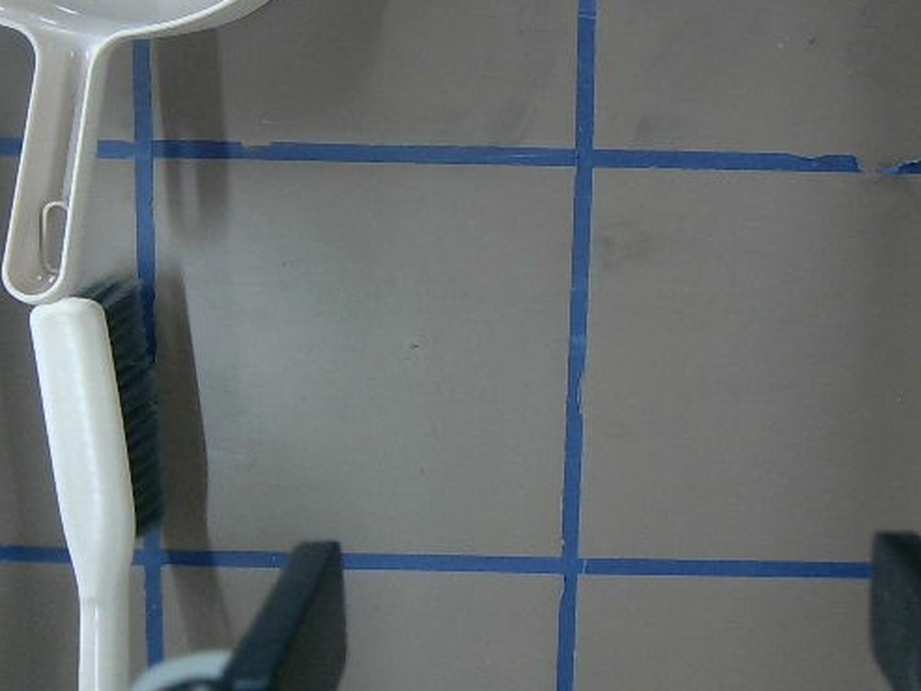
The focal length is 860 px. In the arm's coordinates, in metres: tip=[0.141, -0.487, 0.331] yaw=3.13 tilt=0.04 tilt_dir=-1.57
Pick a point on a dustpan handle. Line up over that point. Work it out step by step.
Dustpan handle: at (42, 256)
Where the gripper would land: (562, 315)
Offset right in the picture ≈ -0.259 m
Offset up in the picture ≈ 0.041 m
Picture right, in the arm's axes = (cos(yaw), sin(yaw)) = (cos(3.13), sin(3.13)) = (-1.000, 0.012)
Picture up, in the arm's axes = (-sin(yaw), cos(yaw)) = (-0.012, -1.000)
Move = offset right · picture right + offset up · picture up = -0.259 · (-1.000, 0.012) + 0.041 · (-0.012, -1.000) = (0.259, -0.044) m
New position = tip + move = (0.141, -0.487) + (0.259, -0.044) = (0.400, -0.531) m
Distance to move = √(0.259² + (-0.044)²) = 0.263 m
Already lined up (within 0.02 m)? 0.263 ≥ 0.02, so no
